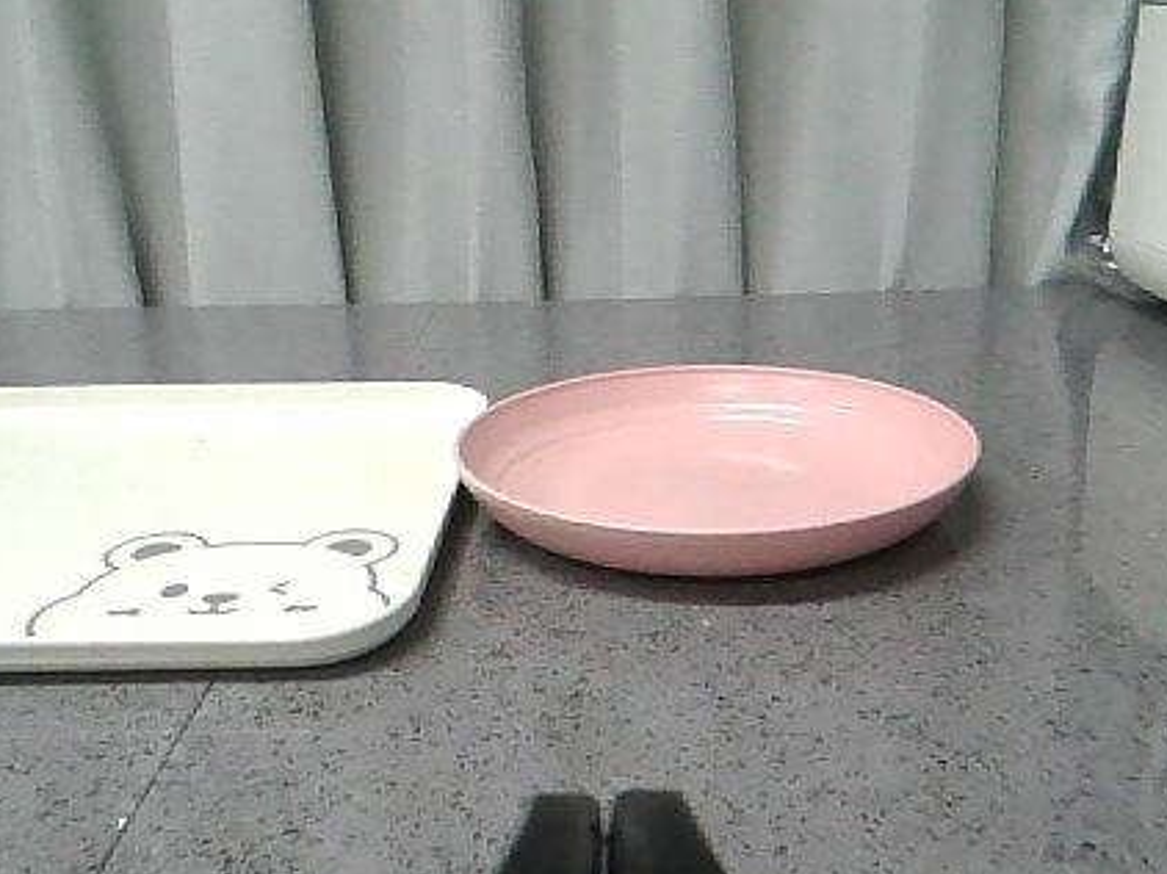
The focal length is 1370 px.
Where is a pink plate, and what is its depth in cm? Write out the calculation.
Location: (678, 468)
Edge pixels: (460, 470), (972, 470)
Size in pixels = 972 - 460 = 512 px
Real size ≈ 18.8 cm
Depth = focal length · real size / size in pixels = 1370 · 18.8 / 512 = 50.3 cm
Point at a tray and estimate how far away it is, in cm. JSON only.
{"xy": [250, 524], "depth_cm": 51.6}
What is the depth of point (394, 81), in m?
0.84
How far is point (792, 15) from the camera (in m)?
0.82
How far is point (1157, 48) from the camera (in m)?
0.73
